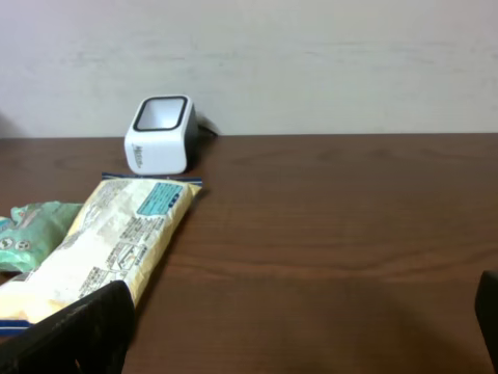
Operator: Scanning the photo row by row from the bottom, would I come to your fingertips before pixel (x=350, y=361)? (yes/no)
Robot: No.
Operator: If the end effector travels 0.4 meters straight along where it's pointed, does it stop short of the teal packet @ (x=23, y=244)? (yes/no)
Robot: No
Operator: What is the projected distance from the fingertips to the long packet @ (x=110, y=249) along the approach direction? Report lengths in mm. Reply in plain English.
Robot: Only counting the approach direction, the long packet @ (x=110, y=249) is forward of the fingertip plane by 192 millimeters.
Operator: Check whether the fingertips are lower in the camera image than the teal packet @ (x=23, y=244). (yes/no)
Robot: Yes.
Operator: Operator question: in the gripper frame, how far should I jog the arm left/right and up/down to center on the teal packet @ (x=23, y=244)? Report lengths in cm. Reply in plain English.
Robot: The alignment correction needed for the teal packet @ (x=23, y=244) in the tool frame is 27.1 centimeters left and 11.8 centimeters down.
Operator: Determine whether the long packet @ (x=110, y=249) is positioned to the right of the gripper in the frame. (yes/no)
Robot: No
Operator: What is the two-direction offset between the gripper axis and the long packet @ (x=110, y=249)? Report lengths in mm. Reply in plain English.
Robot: The sideways and vertical offset from the gripper's axis to the long packet @ (x=110, y=249) is 180 millimeters left and 117 millimeters down.
